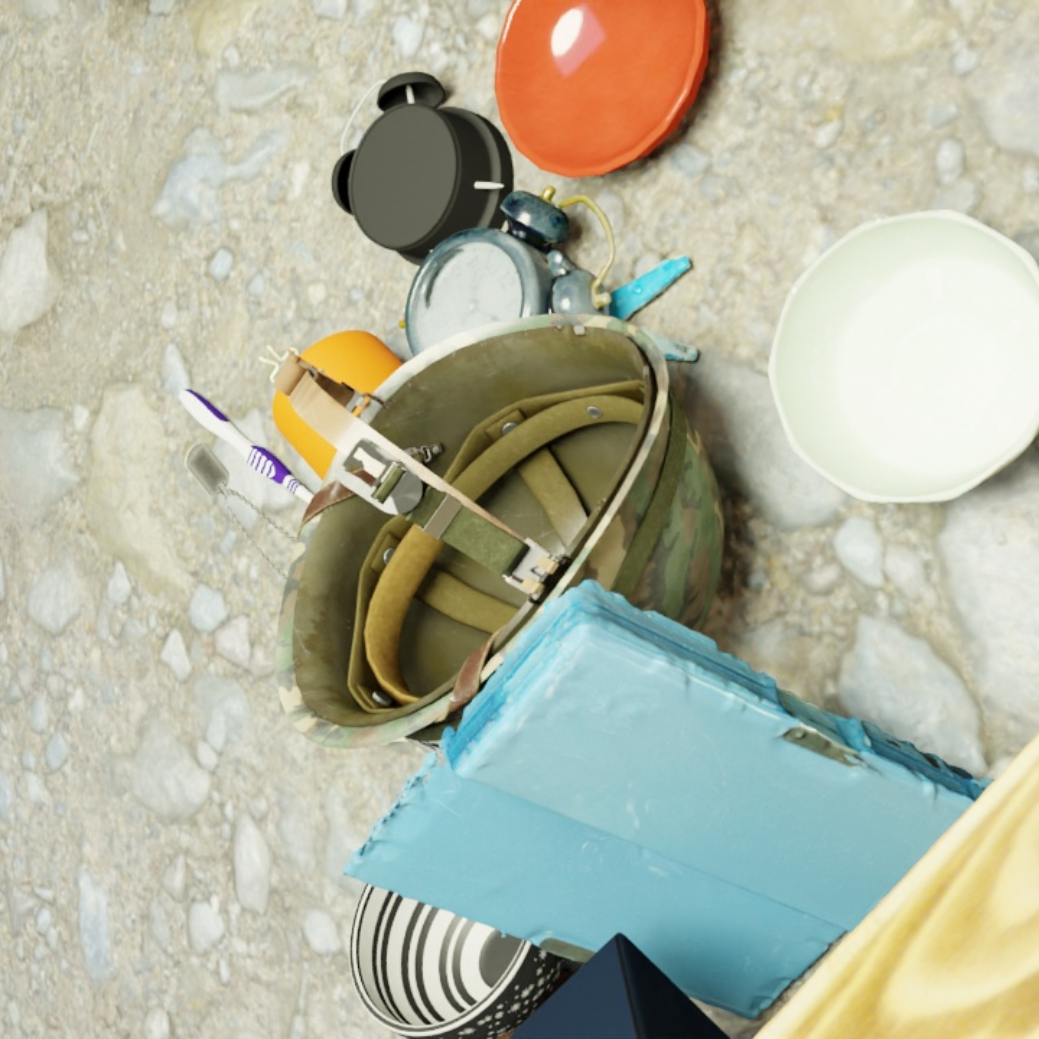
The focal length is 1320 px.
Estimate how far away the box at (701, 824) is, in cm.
54.0
